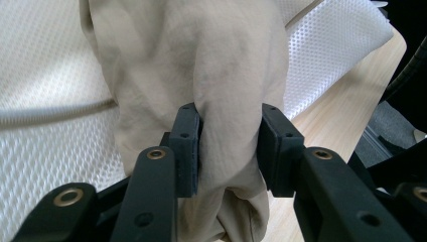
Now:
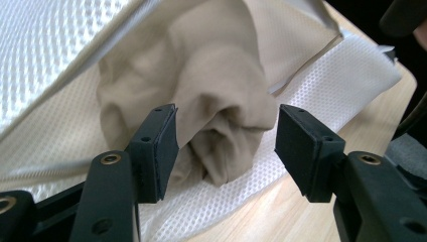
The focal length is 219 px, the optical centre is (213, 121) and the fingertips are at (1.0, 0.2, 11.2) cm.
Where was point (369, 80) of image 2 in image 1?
[360, 36]
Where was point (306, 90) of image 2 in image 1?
[295, 46]
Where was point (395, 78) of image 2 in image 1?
[387, 35]
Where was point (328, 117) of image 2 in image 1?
[317, 75]
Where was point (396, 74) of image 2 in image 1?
[388, 30]
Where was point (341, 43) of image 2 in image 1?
out of view
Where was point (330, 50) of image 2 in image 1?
[322, 3]
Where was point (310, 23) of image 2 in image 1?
out of view
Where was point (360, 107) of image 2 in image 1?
[350, 65]
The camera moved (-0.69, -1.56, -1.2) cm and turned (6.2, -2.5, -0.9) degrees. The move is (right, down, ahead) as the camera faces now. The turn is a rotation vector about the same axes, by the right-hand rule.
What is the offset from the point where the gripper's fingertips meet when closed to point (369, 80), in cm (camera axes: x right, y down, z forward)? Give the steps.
Same point in image 1: (360, 36)
Lens distortion: small
Corrected for the turn = (360, 36) rotated by (-6.2, 2.5, 0.9) degrees = (370, 62)
Parallax in y = 62 - 80 = -18 px
Pixels from centre = 62 - 121 = -59 px
Depth = (focal length * move down - pixels from centre * move ahead) / parallax = (219 * (-1.56) - (-59) * (-1.2)) / (-18) = (-341.64 - 70.8) / (-18) = -412.44 / (-18) = 22.9 cm
Right of the camera = (x - centre x) * depth / focal length = (369 - 213) * 22.9 / 219 = 16.3 cm
Down from the camera = (y - centre y) * depth / focal length = (80 - 121) * 22.9 / 219 = -4.3 cm
From the fingertips = (right, down, depth) - fingertips = (16.3, -4.3, 22.9) - (1.0, 0.2, 11.2) = (15.3, -4.5, 11.7) cm
If I closed now, would that point be between the fingertips? no
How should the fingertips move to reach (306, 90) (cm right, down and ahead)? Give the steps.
Same point in image 1: (295, 46)
Lens distortion: small
Corrected for the turn = (295, 46) rotated by (-6.2, 2.5, 0.9) degrees = (304, 72)
Parallax in y = 72 - 90 = -18 px
Pixels from centre = 72 - 121 = -49 px
Depth = (focal length * move down - pixels from centre * move ahead) / parallax = (219 * (-1.56) - (-49) * (-1.2)) / (-18) = (-341.64 - 58.8) / (-18) = -400.44 / (-18) = 22.2 cm
Right of the camera = (x - centre x) * depth / focal length = (306 - 213) * 22.2 / 219 = 9.4 cm
Down from the camera = (y - centre y) * depth / focal length = (90 - 121) * 22.2 / 219 = -3.1 cm
From the fingertips = (right, down, depth) - fingertips = (9.4, -3.1, 22.2) - (1.0, 0.2, 11.2) = (8.4, -3.3, 11.0) cm
If I closed now, would that point be between the fingertips? no
